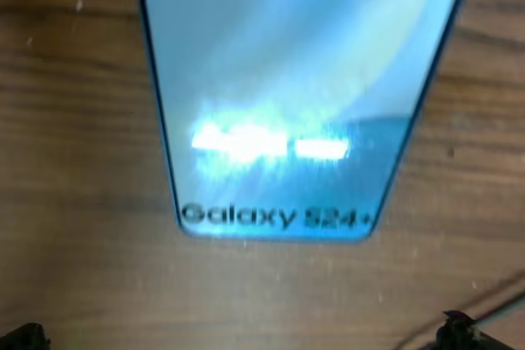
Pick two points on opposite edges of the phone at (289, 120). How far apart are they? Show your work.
True size ≈ 7.5 cm
Edge pixels: (159, 120), (415, 120)
Size in pixels = 415 - 159 = 256 px
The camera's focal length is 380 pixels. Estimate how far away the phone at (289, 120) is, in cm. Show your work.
Depth = focal length · true size / size in pixels = 380 · 7.5 / 256 = 11.1 cm
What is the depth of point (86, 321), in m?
0.226
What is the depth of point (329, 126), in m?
0.112
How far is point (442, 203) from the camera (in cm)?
14.2
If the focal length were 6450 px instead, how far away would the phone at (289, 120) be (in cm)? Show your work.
Depth = focal length · true size / size in pixels = 6450 · 7.5 / 256 = 189.0 cm
